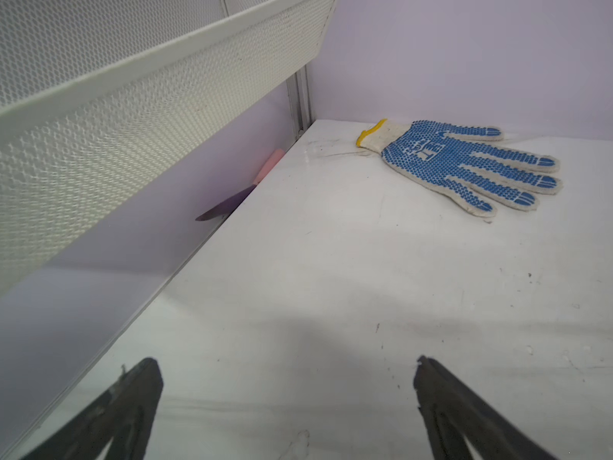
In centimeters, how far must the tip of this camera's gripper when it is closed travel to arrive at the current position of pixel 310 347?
11.4

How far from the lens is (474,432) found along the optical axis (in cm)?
7.3

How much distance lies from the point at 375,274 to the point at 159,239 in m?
0.243

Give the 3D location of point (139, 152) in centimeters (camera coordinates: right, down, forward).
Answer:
(-8.4, -3.6, 12.4)

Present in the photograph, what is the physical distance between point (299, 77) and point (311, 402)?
448 millimetres

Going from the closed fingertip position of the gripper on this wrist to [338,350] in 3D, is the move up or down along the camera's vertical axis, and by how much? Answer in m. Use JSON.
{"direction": "down", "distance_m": 0.037}

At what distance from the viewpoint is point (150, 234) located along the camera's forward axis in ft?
0.935

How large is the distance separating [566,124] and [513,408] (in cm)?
36.1

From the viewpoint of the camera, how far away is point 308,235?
0.932 feet

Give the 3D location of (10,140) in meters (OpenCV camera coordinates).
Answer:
(-0.088, -0.025, 0.071)

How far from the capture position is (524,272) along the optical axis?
0.222m

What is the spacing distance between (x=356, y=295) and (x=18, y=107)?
0.221 metres

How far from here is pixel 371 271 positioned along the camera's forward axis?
0.242 meters

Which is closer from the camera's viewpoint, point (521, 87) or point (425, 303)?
point (425, 303)

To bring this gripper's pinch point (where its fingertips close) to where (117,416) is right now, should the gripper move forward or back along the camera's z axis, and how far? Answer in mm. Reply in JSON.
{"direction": "back", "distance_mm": 28}

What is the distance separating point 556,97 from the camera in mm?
338

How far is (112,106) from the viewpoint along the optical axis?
0.315 ft

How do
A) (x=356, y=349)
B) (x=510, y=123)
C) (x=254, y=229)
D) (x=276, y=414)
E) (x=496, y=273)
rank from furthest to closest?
(x=510, y=123) → (x=254, y=229) → (x=496, y=273) → (x=356, y=349) → (x=276, y=414)

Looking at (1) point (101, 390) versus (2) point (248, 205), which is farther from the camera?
(2) point (248, 205)

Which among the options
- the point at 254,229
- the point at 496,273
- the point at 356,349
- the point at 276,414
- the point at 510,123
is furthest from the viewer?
the point at 510,123

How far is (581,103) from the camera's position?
332mm

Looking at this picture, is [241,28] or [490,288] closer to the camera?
[241,28]

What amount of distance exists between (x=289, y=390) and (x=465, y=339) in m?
0.131

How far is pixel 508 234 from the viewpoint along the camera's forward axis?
0.249 m

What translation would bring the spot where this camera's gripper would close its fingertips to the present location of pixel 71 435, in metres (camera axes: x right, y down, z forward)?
(-0.049, -0.004, -0.038)

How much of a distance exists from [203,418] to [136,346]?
0.093 meters

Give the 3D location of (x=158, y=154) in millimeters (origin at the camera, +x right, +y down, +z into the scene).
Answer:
(-82, -39, 138)
